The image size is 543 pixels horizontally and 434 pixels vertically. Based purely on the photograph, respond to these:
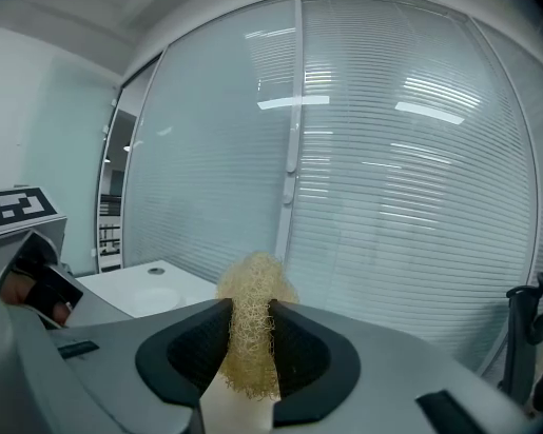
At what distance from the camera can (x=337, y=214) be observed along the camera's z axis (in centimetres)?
44.2

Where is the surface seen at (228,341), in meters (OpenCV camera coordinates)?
(-0.028, 0.087, 0.090)

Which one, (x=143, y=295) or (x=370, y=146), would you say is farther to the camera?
(x=370, y=146)

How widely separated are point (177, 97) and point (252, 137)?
58.8 cm

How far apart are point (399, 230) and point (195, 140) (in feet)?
2.645

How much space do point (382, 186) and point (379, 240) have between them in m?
0.149

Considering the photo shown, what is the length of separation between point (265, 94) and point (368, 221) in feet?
1.831

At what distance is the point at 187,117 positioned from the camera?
24.57 inches

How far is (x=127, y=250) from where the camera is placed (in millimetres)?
798

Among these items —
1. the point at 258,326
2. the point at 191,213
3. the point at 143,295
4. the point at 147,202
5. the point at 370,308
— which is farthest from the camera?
the point at 147,202

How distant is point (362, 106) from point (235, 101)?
18.16 inches

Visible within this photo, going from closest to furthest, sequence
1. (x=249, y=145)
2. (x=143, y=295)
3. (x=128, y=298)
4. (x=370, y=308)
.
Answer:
(x=128, y=298)
(x=143, y=295)
(x=370, y=308)
(x=249, y=145)

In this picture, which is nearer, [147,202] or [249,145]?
[249,145]

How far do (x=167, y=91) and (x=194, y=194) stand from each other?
0.748 meters

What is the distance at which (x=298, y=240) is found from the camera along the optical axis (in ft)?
1.562

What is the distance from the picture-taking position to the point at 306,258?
1.542 ft

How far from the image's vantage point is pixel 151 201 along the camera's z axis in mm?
697

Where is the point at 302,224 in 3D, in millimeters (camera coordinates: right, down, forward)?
(92, 24, 473)

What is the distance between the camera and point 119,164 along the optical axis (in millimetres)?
1782

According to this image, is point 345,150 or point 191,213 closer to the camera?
point 345,150

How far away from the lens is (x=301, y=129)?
46.8 centimetres

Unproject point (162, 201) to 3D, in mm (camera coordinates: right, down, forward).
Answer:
(-526, -77, 666)

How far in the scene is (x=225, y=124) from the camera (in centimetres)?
55.8
